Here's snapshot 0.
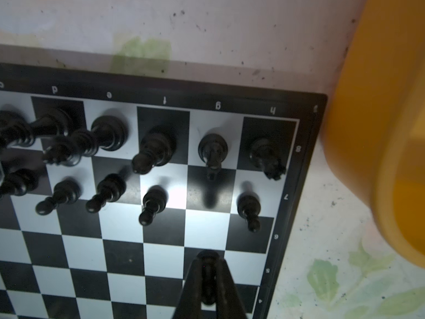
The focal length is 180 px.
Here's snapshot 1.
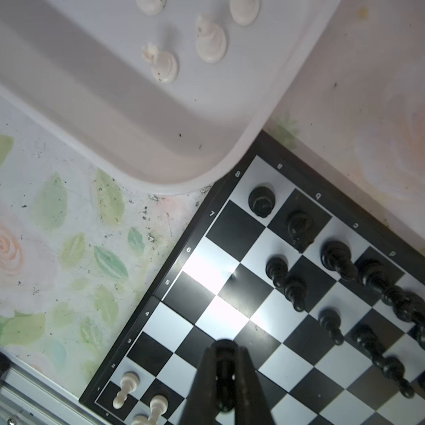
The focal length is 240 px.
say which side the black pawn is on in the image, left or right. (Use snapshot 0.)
Left
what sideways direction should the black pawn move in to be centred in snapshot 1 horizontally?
Left
